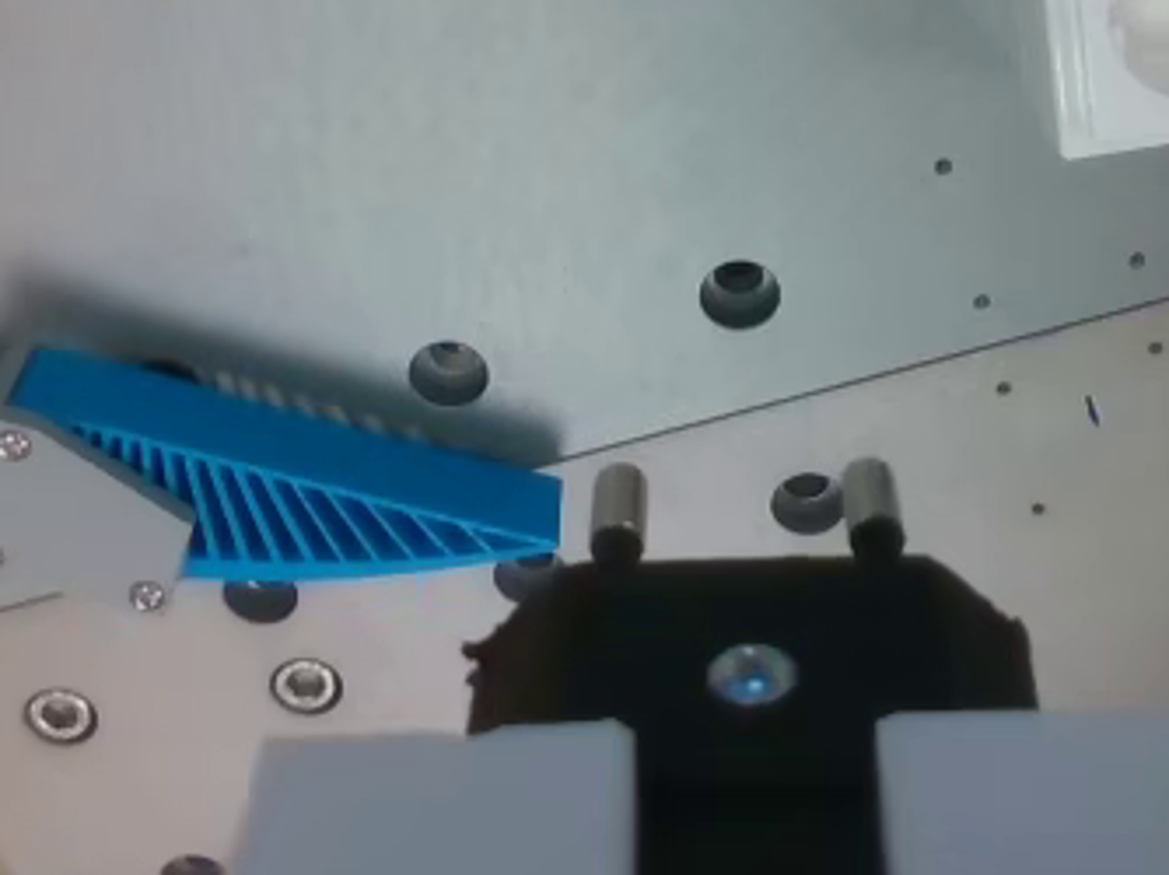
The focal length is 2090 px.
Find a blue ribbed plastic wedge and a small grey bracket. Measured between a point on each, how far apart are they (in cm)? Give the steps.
Blue ribbed plastic wedge: at (295, 495), depth ≈ 45.8 cm
Small grey bracket: at (15, 512), depth ≈ 45.0 cm
Difference across the image ≈ 5.8 cm
Depth difference = 45.8 - 45.0 = 0.8 cm
Straight-line distance = sqrt(difference across the image^2 + depth difference^2) = sqrt(5.8^2 + 0.8^2) = 5.9 cm
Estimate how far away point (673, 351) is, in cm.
48.3
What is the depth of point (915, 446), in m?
0.496
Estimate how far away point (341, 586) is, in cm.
50.8
